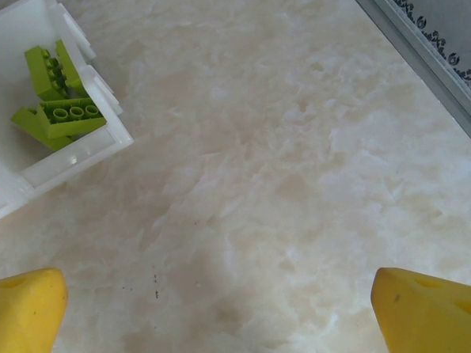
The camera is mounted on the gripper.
<question>Next target the frame rail located at (x=415, y=36): what gripper-frame move gets the fingertips there?</question>
<answer>Measured from the fingertips in the gripper frame, the frame rail located at (x=415, y=36) lies 0.243m right, 0.051m up and 0.337m forward.</answer>
